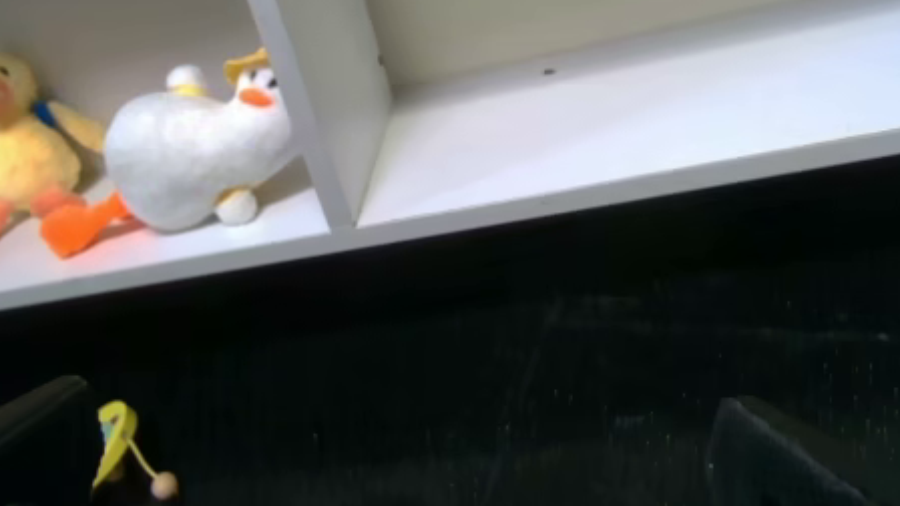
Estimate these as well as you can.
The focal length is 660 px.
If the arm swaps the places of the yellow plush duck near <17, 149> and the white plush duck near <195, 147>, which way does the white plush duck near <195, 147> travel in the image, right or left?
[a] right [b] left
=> b
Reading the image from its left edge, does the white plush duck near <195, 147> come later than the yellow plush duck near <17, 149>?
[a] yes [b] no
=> a
